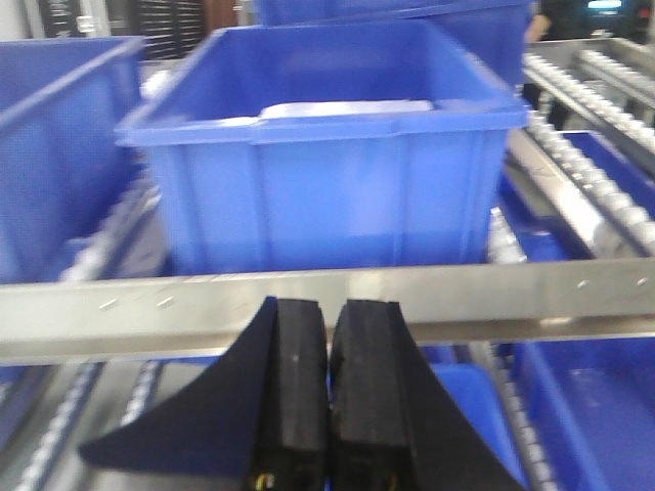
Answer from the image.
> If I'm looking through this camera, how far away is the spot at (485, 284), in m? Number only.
0.524
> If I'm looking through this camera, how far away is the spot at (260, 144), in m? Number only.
0.445
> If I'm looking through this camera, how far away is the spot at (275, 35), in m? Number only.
0.884
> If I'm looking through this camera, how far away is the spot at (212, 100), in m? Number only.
0.682
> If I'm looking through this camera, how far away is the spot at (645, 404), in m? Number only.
0.932
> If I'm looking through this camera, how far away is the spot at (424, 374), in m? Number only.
0.095
